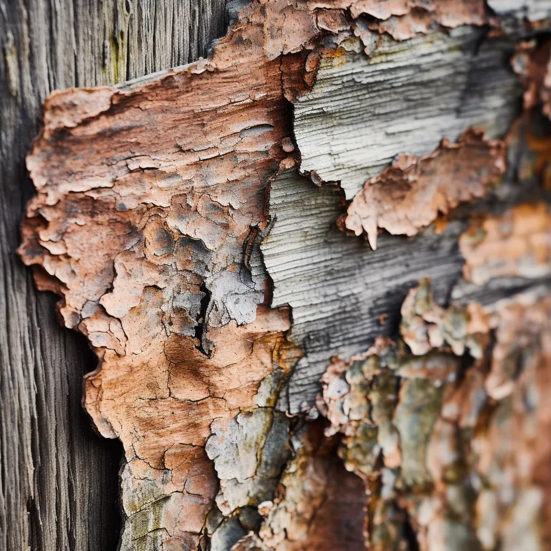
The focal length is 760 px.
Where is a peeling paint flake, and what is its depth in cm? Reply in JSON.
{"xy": [426, 186], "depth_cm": 18.5}
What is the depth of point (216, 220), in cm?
18.8
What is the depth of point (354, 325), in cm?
19.4
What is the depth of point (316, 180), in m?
0.186
